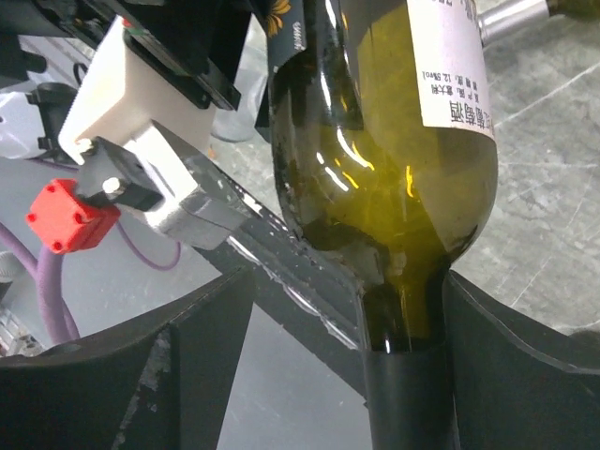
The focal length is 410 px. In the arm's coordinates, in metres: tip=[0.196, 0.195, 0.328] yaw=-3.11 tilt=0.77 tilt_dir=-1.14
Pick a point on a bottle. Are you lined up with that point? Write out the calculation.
Bottle: pixel (382, 133)
Spot straight below the gripper: (458, 192)
Gap right in the picture ≈ 0.020 m (measured parallel to the ground, though from here the point appears left of the landing spot)
Gap up in the picture ≈ 0.049 m
Picture right, in the arm's axes = (cos(yaw), sin(yaw)) = (cos(-3.11), sin(-3.11)) = (-1.000, -0.032)
Picture up, in the arm's axes = (-sin(yaw), cos(yaw)) = (0.032, -1.000)
Move = gap right × picture right + gap up × picture up = 0.020 × (-1.000, -0.032) + 0.049 × (0.032, -1.000) = (-0.018, -0.050) m
Goal = tip + move = (0.196, 0.195) + (-0.018, -0.050) = (0.178, 0.145) m
Length of the move = √((-0.018)² + (-0.050)²) = 0.053 m
Lined up (within 0.02 m)? 0.053 ≥ 0.02, so no
